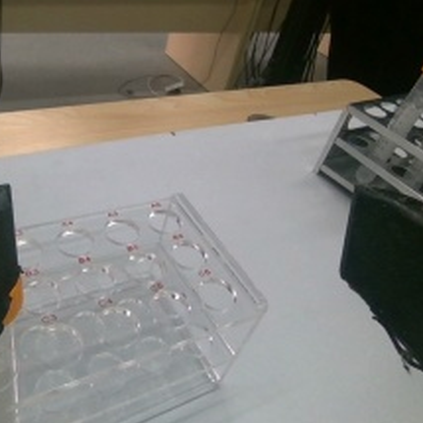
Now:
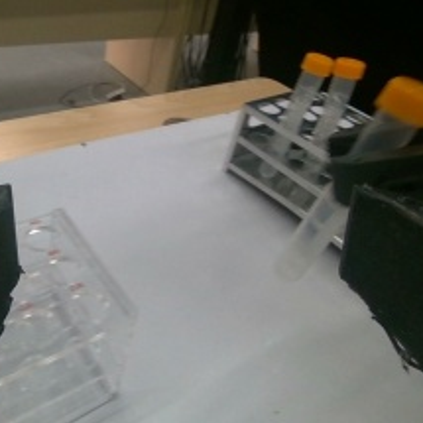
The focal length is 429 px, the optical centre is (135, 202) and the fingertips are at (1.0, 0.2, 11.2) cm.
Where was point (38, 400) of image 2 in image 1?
[156, 381]
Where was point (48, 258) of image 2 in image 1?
[172, 242]
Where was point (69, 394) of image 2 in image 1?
[184, 379]
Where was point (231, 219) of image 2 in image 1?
[326, 221]
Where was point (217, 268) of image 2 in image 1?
[313, 270]
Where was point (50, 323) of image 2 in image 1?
[180, 306]
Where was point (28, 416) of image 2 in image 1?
[143, 396]
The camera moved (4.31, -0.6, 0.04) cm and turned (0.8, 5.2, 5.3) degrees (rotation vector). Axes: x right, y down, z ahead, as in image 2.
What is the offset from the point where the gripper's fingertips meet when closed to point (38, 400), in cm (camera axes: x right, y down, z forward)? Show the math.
Match in image 1: (156, 381)
Lens distortion: small
With the camera's turn undone = (156, 381) rotated by (-0.8, -5.2, -5.3) degrees = (134, 387)
Shift in x = 134 - 38 = 96 px
Pixels from centre = 134 - 135 = -1 px
Depth = (focal length * move right - pixels from centre * move ahead) / shift = (429 * 4.31 - (-1) * 0.04) / 96 = (1848.99 - (-0.04)) / 96 = 1849.03 / 96 = 19.3 cm
Right of the camera = (x - centre x) * depth / focal length = (38 - 135) * 19.3 / 429 = -4.4 cm
Down from the camera = (y - centre y) * depth / focal length = (400 - 202) * 19.3 / 429 = 8.9 cm
Offset = (right, down, depth) - fingertips = (-4.4, 8.9, 19.3) - (1.0, 0.2, 11.2) = (-5.4, 8.7, 8.1) cm
Between the fingers? no
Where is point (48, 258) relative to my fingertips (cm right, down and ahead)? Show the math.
Match in image 1: (172, 242)
Lens distortion: small
With the camera's turn undone = (172, 242) rotated by (-0.8, -5.2, -5.3) degrees = (137, 246)
Shift in x = 137 - 48 = 89 px
Pixels from centre = 137 - 135 = 2 px
Depth = (focal length * move right - pixels from centre * move ahead) / shift = (429 * 4.31 - 2 * 0.04) / 89 = (1848.99 - 0.08) / 89 = 1848.91 / 89 = 20.8 cm
Right of the camera = (x - centre x) * depth / focal length = (48 - 135) * 20.8 / 429 = -4.2 cm
Down from the camera = (y - centre y) * depth / focal length = (258 - 202) * 20.8 / 429 = 2.7 cm
Offset = (right, down, depth) - fingertips = (-4.2, 2.7, 20.8) - (1.0, 0.2, 11.2) = (-5.2, 2.5, 9.6) cm
Between the fingers? no
